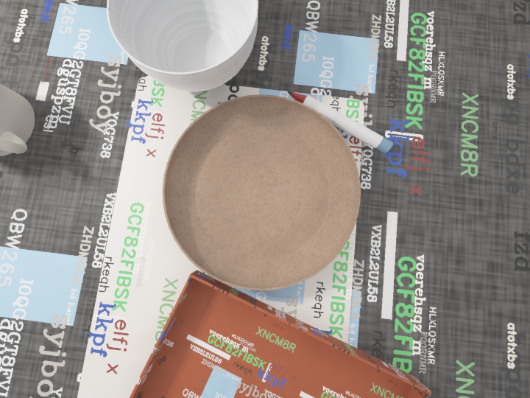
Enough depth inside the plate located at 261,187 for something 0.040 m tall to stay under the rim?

no

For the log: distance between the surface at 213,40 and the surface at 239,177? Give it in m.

roughly 0.158 m

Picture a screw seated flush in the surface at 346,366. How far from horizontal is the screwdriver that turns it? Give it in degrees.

roughly 90°

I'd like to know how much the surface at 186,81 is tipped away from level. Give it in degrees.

roughly 86°

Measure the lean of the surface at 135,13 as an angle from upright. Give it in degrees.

roughly 20°

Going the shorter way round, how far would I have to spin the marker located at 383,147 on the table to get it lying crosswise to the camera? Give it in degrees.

roughly 31°

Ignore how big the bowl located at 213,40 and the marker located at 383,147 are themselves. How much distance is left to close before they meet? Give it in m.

roughly 0.052 m

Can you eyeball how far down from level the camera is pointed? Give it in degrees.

roughly 83°

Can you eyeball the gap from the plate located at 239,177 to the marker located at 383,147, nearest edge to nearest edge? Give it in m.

roughly 0.009 m

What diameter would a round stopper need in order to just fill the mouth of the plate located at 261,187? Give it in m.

roughly 0.185 m

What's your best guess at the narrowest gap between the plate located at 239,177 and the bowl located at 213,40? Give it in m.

roughly 0.015 m

